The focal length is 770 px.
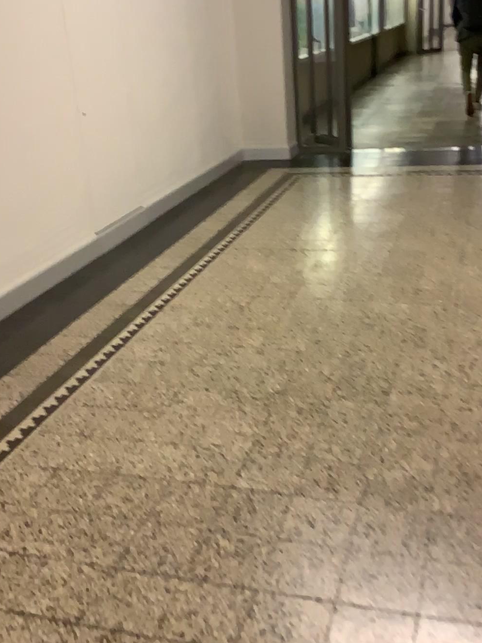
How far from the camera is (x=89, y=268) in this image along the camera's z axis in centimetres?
446

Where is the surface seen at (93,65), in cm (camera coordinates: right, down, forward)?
(-92, -159, 469)

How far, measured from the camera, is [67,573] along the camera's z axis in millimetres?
2089

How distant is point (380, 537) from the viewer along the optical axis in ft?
6.98

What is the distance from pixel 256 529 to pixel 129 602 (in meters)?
0.41

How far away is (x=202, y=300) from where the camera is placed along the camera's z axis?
385 centimetres

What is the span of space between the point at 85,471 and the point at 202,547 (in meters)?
0.57

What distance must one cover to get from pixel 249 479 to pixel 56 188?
2577mm

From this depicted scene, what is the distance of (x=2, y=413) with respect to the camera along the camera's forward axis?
2.94 m

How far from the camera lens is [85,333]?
3.59 metres

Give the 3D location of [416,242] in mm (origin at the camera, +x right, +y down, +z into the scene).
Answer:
(1023, -457, 4454)

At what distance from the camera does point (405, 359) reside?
10.2ft

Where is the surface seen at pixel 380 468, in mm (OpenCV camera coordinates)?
(433, 455, 2431)

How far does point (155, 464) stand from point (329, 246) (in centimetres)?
229

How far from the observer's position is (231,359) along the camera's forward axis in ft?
10.6

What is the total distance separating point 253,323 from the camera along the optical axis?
356cm
